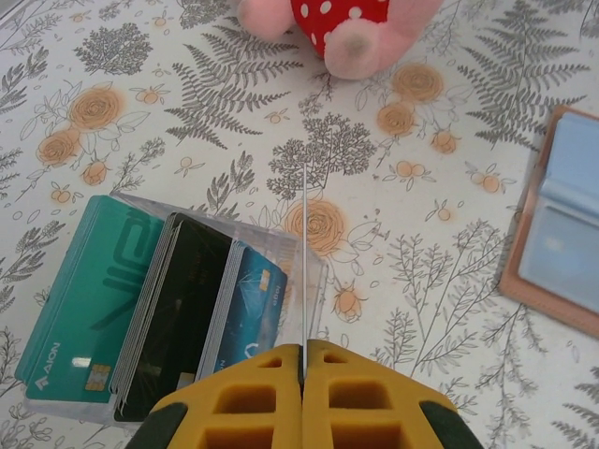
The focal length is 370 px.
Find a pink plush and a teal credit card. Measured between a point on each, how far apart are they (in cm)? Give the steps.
Pink plush: at (360, 36), depth ≈ 23.3 cm
Teal credit card: at (94, 294), depth ≈ 16.9 cm
Difference in the image plane ≈ 20.2 cm
Depth difference = 23.3 − 16.9 = 6.4 cm
Total distance = √(difference in the image plane² + depth difference²) = √(20.2² + 6.4²) = 21.2 cm
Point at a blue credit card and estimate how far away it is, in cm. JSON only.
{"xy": [256, 303], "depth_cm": 19.4}
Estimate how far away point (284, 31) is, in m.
0.281
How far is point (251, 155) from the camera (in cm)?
26.8
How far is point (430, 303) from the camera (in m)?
0.229
